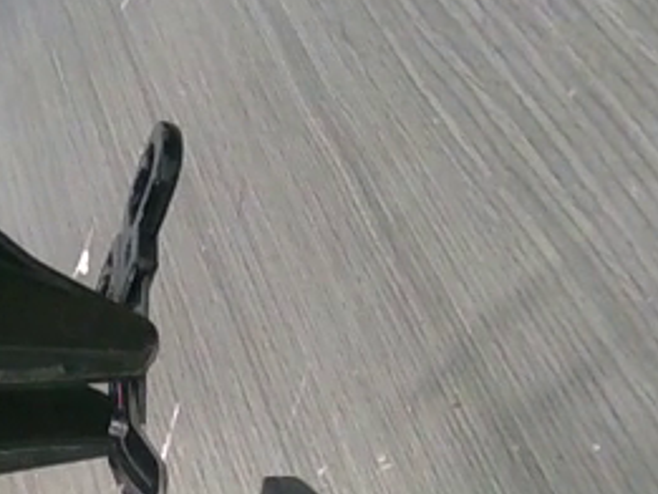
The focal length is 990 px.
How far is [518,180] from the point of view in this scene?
0.293m

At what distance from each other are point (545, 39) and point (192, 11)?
0.169m

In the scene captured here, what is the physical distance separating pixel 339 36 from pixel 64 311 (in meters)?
0.204

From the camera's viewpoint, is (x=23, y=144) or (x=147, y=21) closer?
(x=147, y=21)

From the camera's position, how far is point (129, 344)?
6.96 inches

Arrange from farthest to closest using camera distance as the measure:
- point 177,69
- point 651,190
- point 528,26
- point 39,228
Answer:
point 39,228 → point 177,69 → point 528,26 → point 651,190

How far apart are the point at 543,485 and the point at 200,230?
0.555 ft

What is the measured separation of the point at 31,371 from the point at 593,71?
0.604 ft

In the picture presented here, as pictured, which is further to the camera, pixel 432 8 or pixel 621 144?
pixel 432 8

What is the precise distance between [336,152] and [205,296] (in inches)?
2.79

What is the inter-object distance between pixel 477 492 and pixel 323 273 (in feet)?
0.301

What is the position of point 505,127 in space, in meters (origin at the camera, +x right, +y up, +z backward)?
(0.048, 0.033, -0.301)

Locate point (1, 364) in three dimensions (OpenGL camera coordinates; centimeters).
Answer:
(-5.4, -1.9, -15.9)

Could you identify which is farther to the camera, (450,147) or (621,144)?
(450,147)

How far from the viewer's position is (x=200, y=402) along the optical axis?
13.72 inches

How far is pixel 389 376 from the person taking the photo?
300 mm

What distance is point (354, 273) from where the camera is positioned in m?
0.321

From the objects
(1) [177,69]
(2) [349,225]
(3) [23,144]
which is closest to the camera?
(2) [349,225]

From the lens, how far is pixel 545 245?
11.03 inches

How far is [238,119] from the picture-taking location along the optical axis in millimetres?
379

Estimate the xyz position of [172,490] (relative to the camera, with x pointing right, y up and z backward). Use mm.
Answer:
(-55, -86, -344)

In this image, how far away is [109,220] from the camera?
41.5 centimetres

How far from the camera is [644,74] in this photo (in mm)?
278
